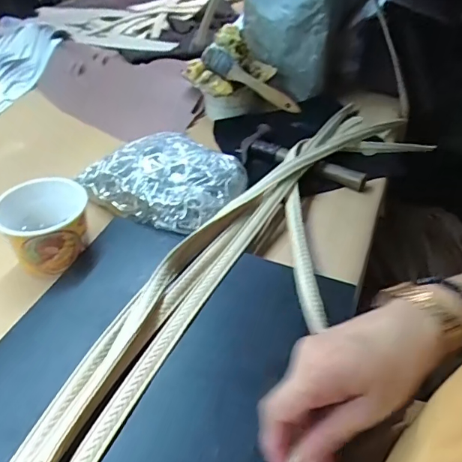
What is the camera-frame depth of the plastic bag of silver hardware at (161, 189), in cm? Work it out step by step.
Edges: (76, 178), (246, 186)
Physical span parallel to the image plane ≈ 22.5 cm
Span in the image = sqrt((246 - 76)^2 + (186 - 178)^2) = 170 px
Focal length ≈ 430 px
Depth = focal length * physical span / span in the image = 430 * 22.5 / 170 = 56.9 cm
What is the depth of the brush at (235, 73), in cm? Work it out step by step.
Edges: (203, 51), (300, 110)
Physical span parallel to the image plane ≈ 17.9 cm
Span in the image = sqrt((300 - 203)^2 + (110 - 51)^2) = 114 px
Depth = focal length * physical span / span in the image = 430 * 17.9 / 114 = 67.5 cm
